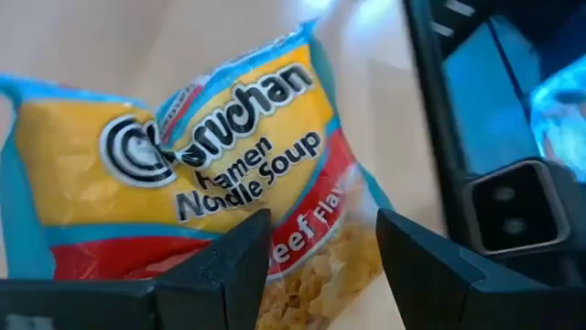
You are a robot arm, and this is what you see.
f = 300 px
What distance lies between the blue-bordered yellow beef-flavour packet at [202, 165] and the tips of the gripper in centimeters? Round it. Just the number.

5

